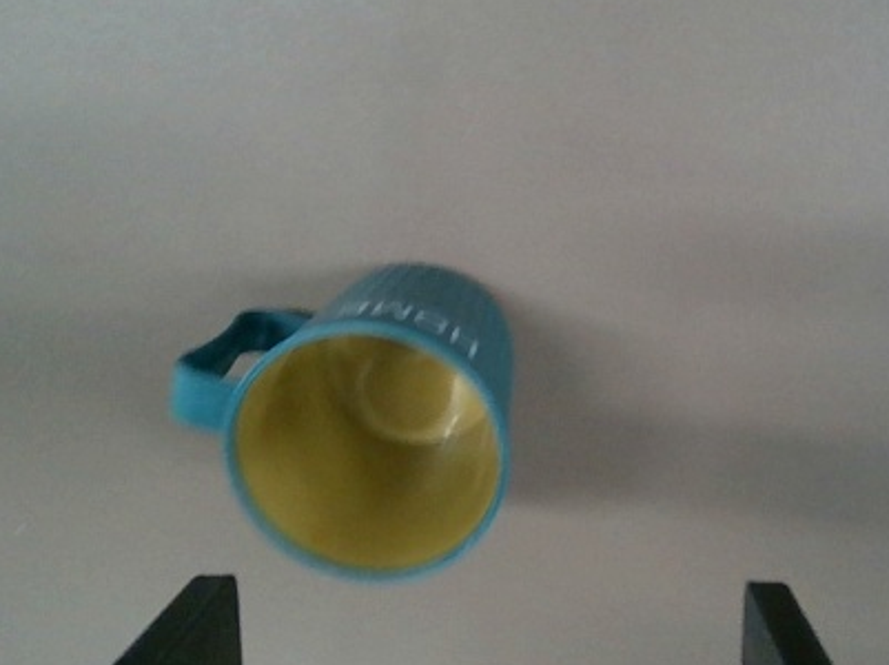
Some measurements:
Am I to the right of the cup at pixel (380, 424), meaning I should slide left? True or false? true
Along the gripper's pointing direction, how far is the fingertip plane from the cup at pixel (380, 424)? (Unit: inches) 7.1
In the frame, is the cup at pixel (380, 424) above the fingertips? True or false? true
